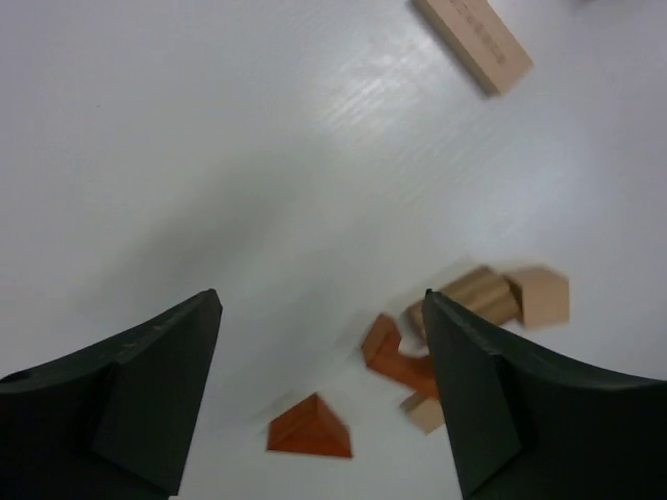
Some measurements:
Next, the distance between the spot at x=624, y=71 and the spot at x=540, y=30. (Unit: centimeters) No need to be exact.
Approximately 6 centimeters

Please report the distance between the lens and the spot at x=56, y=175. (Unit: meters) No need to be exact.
Approximately 0.24 meters

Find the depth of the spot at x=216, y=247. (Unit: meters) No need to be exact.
Approximately 0.26 meters

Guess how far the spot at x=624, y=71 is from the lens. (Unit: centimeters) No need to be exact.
Approximately 24 centimeters

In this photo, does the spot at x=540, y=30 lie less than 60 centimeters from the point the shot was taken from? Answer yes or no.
Yes

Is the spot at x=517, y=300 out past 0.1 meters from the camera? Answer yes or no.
Yes

